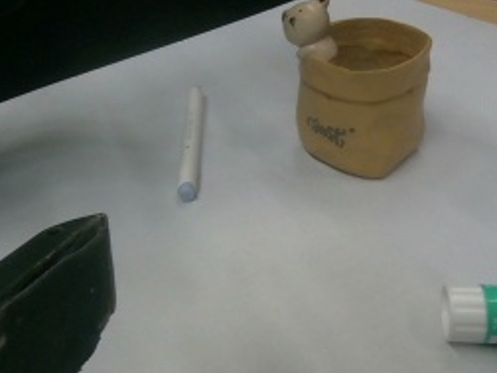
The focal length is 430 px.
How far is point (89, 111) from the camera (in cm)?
40.6
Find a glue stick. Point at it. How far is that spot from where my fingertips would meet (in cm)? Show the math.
Where the fingertips would meet: pixel (311, 231), depth ≈ 11.2 cm
Glue stick: pixel (486, 310), depth ≈ 17.5 cm
Ahead = object depth − fingertip depth = 17.5 − 11.2 = 6.3 cm
Right of the fingertips ≈ 7.7 cm
Down from the fingertips ≈ 3.6 cm
Total distance = √(ahead² + right² + down²) = √(6.3² + 7.7² + 3.6²) = 10.6 cm
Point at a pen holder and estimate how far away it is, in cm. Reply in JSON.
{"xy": [359, 123], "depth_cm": 24.9}
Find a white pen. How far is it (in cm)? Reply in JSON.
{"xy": [192, 143], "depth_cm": 32.4}
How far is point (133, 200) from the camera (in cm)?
29.9
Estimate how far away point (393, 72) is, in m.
0.227
